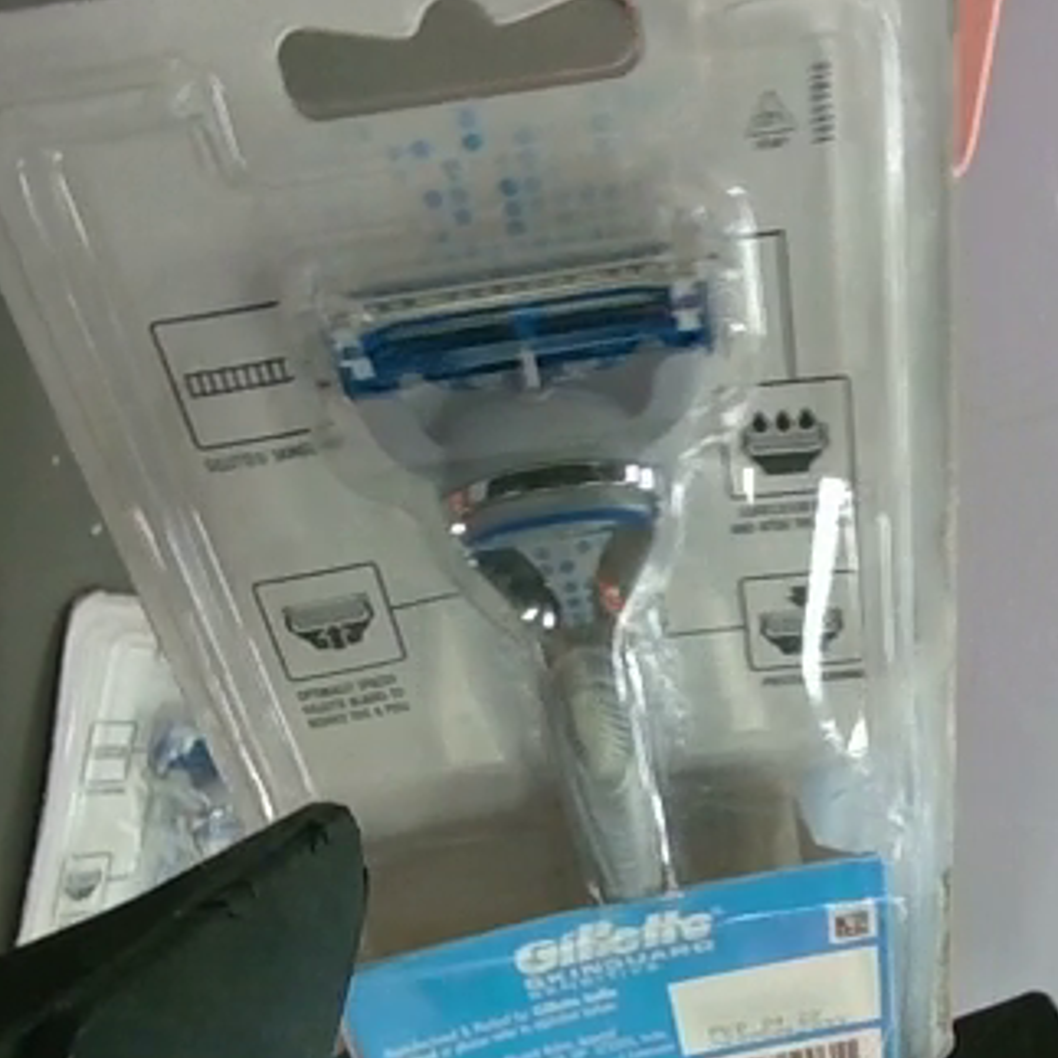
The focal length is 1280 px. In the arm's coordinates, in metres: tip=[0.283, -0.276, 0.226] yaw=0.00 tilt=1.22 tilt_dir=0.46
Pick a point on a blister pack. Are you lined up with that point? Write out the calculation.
Blister pack: at (483, 299)
Where the gripper would land if lowered straight down: (310, 735)
Gap right in the picture ≈ 0.005 m
Gap up in the picture ≈ 0.057 m
Picture right, in the arm's axes = (cos(yaw), sin(yaw)) = (cos(0.00), sin(0.00)) = (1.000, 0.000)
Picture up, in the arm's axes = (-sin(yaw), cos(yaw)) = (0.000, 1.000)
Move = gap right * picture right + gap up * picture up = 0.005 * (1.000, 0.000) + 0.057 * (0.000, 1.000) = (0.005, 0.057) m
Target = tip + move = (0.283, -0.276) + (0.005, 0.057) = (0.288, -0.219) m
Length of the move = sqrt(0.005^2 + 0.057^2) = 0.057 m
Lined up (within 0.02 m)? 0.057 >= 0.02, so no
